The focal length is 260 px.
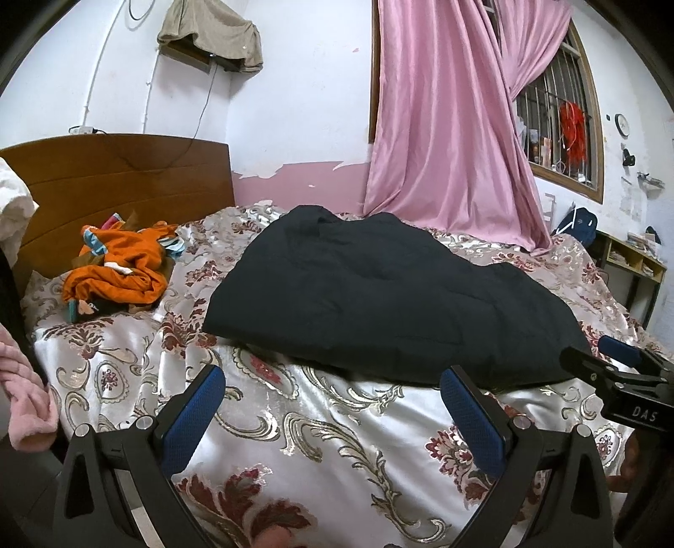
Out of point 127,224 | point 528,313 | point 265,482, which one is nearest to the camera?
point 265,482

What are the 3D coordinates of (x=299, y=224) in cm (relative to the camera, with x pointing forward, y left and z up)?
(34.6, 4.4, 9.5)

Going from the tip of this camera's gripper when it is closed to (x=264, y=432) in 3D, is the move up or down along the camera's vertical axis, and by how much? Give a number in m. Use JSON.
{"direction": "down", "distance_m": 0.073}

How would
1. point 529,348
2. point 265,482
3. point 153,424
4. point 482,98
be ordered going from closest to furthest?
point 153,424
point 265,482
point 529,348
point 482,98

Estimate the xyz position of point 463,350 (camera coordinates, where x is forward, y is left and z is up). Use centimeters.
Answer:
(23.6, -13.3, -5.7)

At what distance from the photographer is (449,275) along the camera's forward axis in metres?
0.29

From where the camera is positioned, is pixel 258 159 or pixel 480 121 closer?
pixel 480 121

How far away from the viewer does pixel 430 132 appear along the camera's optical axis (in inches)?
42.48

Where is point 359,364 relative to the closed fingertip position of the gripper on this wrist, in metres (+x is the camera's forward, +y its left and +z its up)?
(0.119, -0.027, -0.035)

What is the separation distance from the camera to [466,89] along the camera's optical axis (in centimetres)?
93.0

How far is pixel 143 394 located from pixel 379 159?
130.9 centimetres

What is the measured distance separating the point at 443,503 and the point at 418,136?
145.1cm

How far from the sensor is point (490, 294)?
0.942 ft

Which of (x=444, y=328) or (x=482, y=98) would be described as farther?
(x=482, y=98)

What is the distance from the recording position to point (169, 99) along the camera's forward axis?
0.80 meters

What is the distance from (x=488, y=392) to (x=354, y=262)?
0.738 feet

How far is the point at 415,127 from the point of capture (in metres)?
1.11

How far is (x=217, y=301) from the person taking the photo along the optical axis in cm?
25.4

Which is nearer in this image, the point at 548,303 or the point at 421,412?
the point at 421,412

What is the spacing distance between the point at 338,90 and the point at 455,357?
5.094 feet

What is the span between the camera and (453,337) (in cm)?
24.0

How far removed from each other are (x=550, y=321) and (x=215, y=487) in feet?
1.42

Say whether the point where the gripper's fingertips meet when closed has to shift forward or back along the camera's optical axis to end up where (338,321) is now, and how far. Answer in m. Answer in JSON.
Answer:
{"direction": "forward", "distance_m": 0.111}

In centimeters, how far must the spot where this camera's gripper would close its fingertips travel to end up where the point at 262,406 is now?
11.0

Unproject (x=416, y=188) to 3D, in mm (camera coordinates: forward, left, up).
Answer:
(1237, -443, 558)

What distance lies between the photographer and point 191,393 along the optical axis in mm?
82

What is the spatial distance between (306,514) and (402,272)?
0.824 feet
